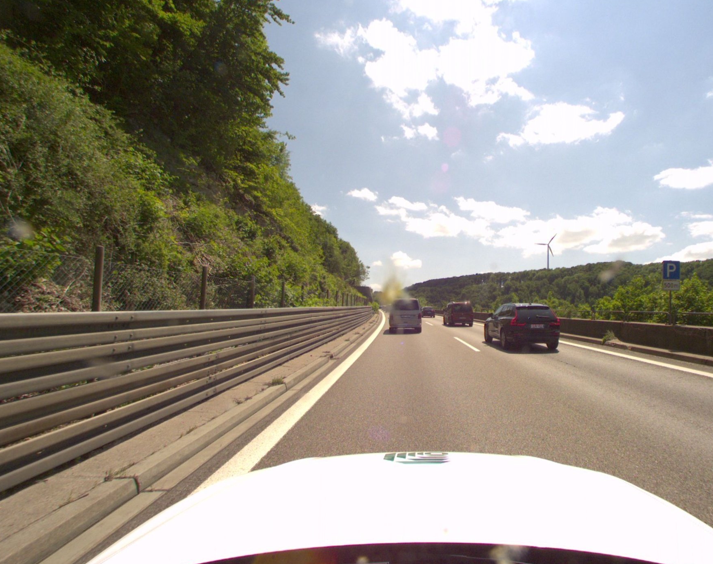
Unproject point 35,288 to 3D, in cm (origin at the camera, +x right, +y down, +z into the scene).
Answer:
(-486, 14, 687)

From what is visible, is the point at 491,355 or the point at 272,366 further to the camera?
the point at 491,355

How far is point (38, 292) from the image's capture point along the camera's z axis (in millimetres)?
6765

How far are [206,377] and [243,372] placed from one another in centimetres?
149

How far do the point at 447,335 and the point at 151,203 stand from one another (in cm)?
1469

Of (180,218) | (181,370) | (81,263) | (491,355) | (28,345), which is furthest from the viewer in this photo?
(180,218)

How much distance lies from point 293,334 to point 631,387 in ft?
25.8

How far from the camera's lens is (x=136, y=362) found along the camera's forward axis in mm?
4688

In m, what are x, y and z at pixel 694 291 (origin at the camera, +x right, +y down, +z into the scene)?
(17.20, 0.45, 17.94)

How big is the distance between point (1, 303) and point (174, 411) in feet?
10.1

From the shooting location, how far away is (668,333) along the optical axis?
10764 millimetres

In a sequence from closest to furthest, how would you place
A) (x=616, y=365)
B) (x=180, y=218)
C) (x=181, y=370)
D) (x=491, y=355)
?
(x=181, y=370)
(x=616, y=365)
(x=491, y=355)
(x=180, y=218)

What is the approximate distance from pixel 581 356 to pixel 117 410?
11.1 meters

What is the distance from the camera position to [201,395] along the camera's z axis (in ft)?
19.8

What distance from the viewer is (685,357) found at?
30.0ft

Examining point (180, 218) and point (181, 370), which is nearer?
point (181, 370)

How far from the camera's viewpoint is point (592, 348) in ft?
40.9

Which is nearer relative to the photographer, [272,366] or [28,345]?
[28,345]

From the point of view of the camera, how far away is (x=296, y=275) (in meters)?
21.7

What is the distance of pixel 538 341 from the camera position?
38.7ft

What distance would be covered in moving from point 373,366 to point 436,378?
225cm

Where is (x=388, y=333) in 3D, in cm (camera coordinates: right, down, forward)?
(193, 288, 2211)

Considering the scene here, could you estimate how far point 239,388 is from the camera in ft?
23.2
